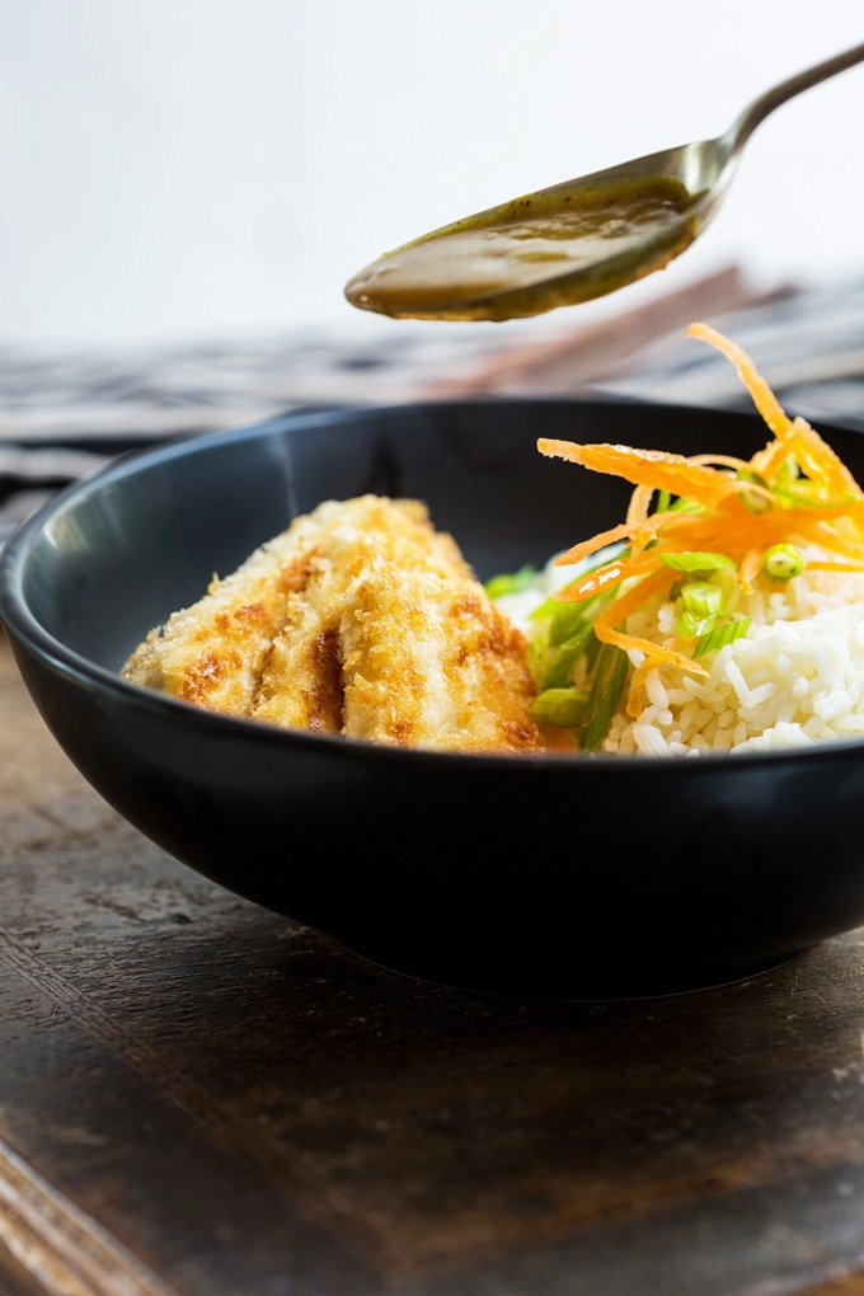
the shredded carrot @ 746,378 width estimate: 0.004 metres
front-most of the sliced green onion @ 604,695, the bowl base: the bowl base
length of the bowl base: 0.088 metres
